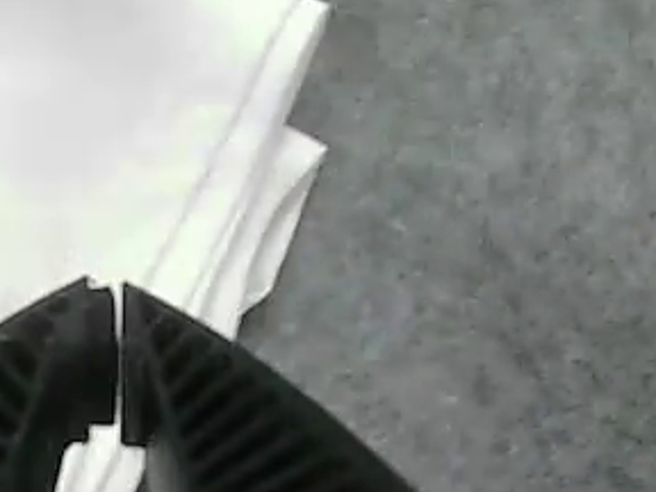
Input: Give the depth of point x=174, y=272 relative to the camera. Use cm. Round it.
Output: About 24 centimeters from the camera.
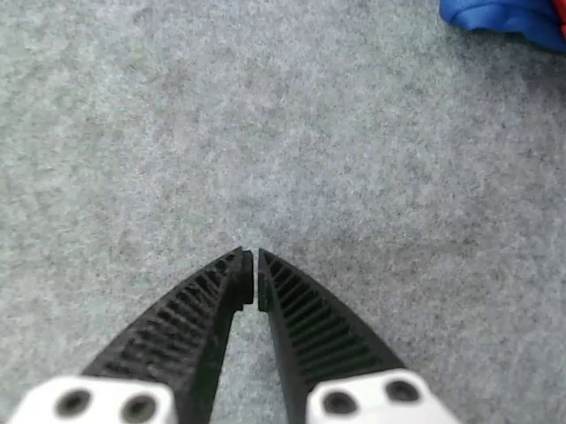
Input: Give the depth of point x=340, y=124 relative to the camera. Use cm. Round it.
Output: About 14 centimeters from the camera.
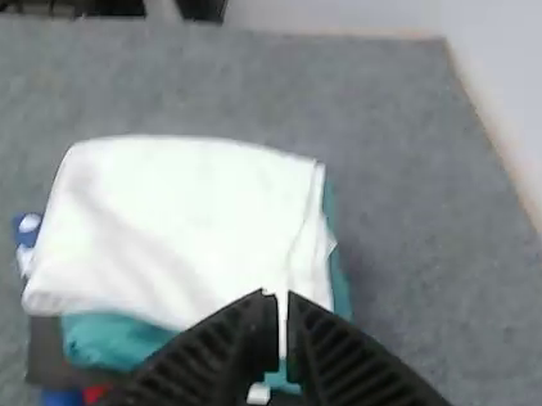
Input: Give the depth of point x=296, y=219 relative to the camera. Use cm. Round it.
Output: About 35 centimeters from the camera.
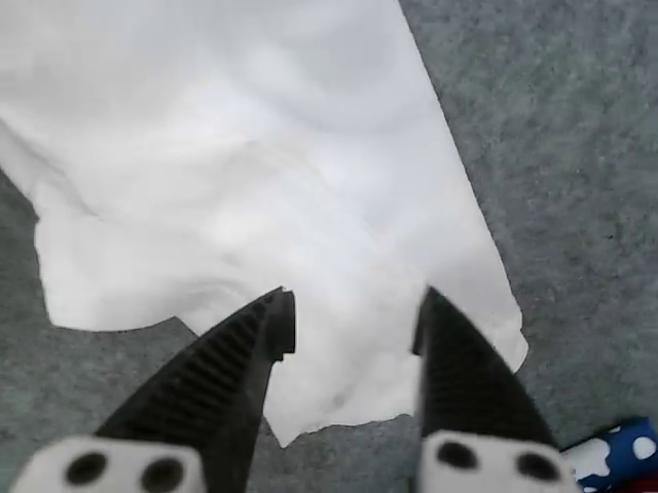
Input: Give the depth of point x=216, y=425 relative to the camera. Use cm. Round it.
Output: About 8 centimeters from the camera.
